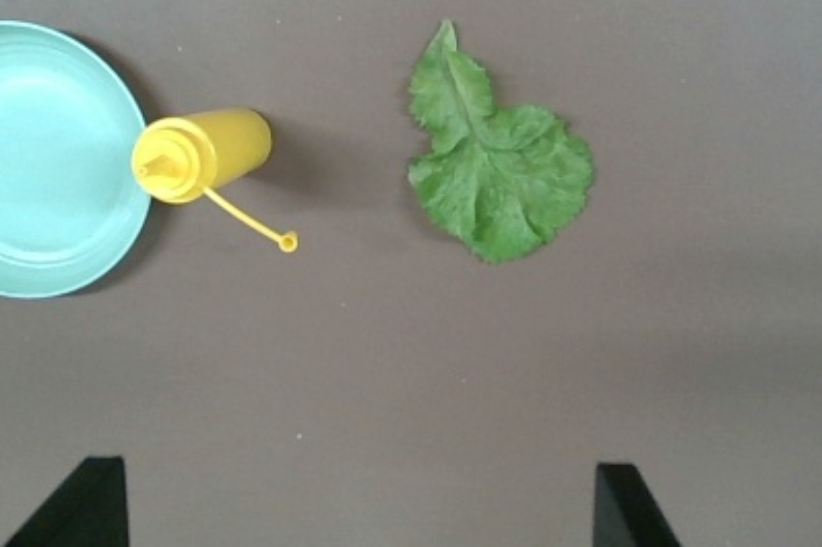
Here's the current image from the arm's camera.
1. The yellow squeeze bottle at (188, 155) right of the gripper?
no
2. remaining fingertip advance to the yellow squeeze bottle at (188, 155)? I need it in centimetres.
roughly 27.2 cm
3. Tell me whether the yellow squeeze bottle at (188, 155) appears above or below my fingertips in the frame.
above
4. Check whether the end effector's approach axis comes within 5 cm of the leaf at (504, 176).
no
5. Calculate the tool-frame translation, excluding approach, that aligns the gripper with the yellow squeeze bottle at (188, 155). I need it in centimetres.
left by 11.1 cm, then up by 4.7 cm
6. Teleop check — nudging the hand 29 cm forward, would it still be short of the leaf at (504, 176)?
yes
